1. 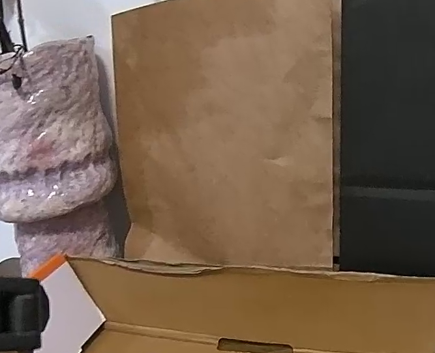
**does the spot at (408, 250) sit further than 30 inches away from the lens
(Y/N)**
N

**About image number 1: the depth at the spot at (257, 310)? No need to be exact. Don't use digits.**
thirteen inches

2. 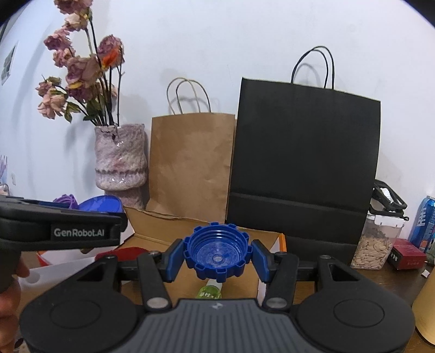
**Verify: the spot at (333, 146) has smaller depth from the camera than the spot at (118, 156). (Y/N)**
Y

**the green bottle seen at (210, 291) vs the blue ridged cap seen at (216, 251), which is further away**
the green bottle

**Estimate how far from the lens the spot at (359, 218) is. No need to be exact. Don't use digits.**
eleven inches

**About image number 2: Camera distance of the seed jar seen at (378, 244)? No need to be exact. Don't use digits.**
twelve inches

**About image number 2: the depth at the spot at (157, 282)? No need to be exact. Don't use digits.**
three inches

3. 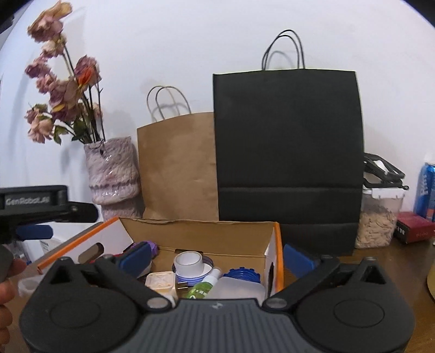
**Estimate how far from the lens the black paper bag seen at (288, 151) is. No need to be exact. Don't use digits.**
twelve inches

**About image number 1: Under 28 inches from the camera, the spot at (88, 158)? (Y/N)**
Y

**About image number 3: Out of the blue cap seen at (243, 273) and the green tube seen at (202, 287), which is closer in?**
the green tube

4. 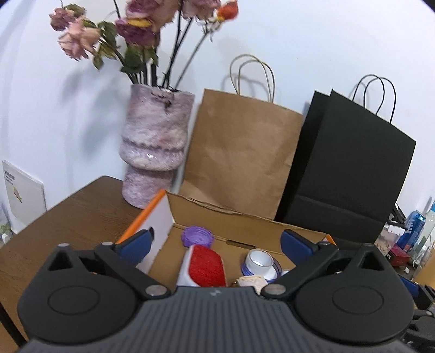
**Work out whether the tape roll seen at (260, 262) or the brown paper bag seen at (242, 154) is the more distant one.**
the brown paper bag

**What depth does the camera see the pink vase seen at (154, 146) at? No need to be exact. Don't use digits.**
thirteen inches

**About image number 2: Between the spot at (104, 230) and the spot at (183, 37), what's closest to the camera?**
the spot at (104, 230)

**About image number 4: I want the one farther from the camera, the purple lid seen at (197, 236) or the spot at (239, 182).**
the spot at (239, 182)

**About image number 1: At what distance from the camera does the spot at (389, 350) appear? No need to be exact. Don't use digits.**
twelve inches

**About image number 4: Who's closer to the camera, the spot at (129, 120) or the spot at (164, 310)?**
the spot at (164, 310)

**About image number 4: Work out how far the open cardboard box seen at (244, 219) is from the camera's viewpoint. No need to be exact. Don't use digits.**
fourteen inches

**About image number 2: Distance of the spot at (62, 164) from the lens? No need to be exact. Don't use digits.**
twenty-four inches

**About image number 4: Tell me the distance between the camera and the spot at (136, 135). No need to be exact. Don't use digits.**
thirteen inches

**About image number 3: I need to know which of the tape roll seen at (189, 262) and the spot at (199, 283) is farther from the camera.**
the tape roll seen at (189, 262)

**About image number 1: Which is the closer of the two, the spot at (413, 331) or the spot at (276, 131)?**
the spot at (413, 331)

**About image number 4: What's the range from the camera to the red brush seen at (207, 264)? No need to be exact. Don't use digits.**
nine inches

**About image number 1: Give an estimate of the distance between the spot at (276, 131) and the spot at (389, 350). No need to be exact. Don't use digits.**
seven inches

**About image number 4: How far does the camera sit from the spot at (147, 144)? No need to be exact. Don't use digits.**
thirteen inches

